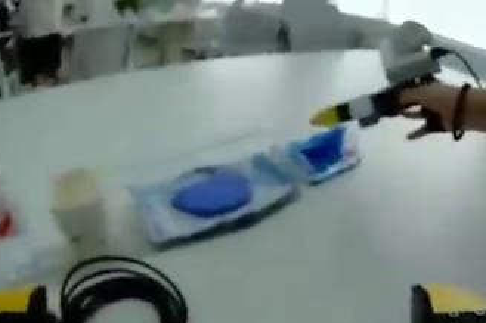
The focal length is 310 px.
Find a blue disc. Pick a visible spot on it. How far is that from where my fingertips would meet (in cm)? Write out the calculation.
Where the fingertips would meet: pixel (220, 277), depth: about 12.4 cm
Blue disc: pixel (219, 193), depth: about 39.3 cm
Forward = object depth - fingertip depth = 39.3 - 12.4 = 26.9 cm
Right of the fingertips: about -0.7 cm
Down from the fingertips: about -0.4 cm
Distance = sqrt(forward^2 + right^2 + down^2) = sqrt(26.9^2 + (-0.7)^2 + (-0.4)^2) = 26.9 cm
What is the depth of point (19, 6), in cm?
180.2
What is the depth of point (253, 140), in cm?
55.2
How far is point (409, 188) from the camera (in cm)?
42.3
